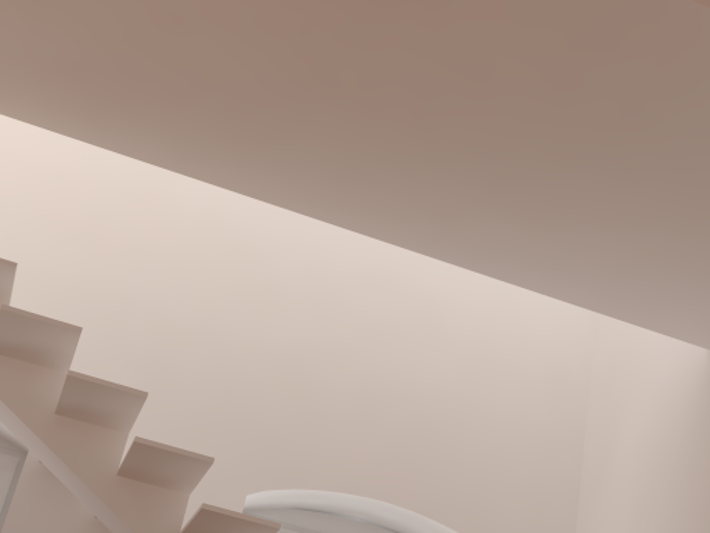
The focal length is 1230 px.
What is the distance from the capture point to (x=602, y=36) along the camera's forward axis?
3.77 m

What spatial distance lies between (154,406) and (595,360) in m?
2.39

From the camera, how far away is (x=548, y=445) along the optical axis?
6331 millimetres

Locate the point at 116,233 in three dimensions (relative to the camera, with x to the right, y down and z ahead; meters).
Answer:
(-1.16, -0.16, 6.09)

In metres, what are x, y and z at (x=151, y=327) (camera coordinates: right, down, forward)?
(-0.97, 0.29, 5.93)

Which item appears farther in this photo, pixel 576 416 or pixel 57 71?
pixel 576 416

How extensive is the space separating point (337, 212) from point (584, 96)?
4.24 ft

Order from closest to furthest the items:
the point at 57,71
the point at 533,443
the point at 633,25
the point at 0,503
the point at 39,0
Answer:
the point at 633,25, the point at 39,0, the point at 57,71, the point at 0,503, the point at 533,443

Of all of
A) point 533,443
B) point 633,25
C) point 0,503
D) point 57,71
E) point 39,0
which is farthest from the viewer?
point 533,443

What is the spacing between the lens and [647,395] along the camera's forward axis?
5.87m

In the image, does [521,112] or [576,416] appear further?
[576,416]

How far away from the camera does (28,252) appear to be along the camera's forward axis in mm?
5907

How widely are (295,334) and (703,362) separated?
2.00 m

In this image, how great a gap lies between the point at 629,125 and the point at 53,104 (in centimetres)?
213

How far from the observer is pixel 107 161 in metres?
6.24

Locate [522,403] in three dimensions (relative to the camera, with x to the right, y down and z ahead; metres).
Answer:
(0.88, 0.72, 6.39)

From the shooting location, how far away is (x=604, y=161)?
4.33 meters

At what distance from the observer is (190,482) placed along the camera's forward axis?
15.8ft

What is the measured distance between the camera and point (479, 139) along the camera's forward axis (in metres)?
4.35

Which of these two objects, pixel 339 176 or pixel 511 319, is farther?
pixel 511 319

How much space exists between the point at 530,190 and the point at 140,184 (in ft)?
7.92

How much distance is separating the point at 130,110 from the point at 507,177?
1.42m

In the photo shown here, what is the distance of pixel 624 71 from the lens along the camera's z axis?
3891 mm
